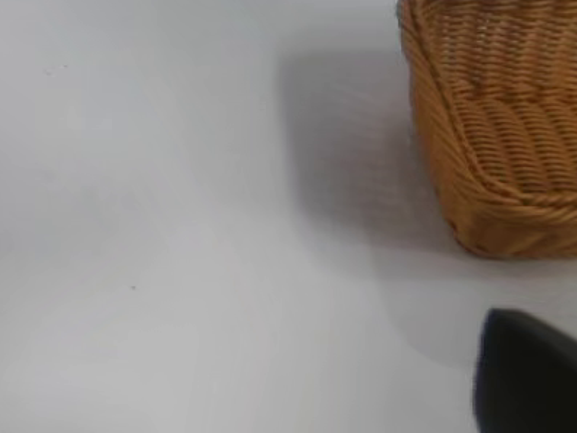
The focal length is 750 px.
Which is nearer in depth, the surface at (70, 16) or the surface at (538, 207)? Answer in JSON.
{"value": "surface at (538, 207)"}
Which sits closer to the camera, the basket near (548, 119) or the surface at (130, 345), in this frame? Answer in JSON.
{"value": "surface at (130, 345)"}
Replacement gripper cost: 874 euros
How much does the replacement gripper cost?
The replacement gripper costs 874 euros.
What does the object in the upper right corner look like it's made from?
It looks like it is made of woven wicker or a similar wicker-like material.
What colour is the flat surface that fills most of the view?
White or pale grey
Guess how far the surface at (6, 414) is from the lens. In centimeters, please. Answer in JSON.
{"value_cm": 37.0}
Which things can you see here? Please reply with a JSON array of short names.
["basket", "dark gripper finger", "tabletop"]
Along the viewing direction, how far away is the surface at (231, 183) (centimeters)? Answer in JSON.
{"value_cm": 48.2}
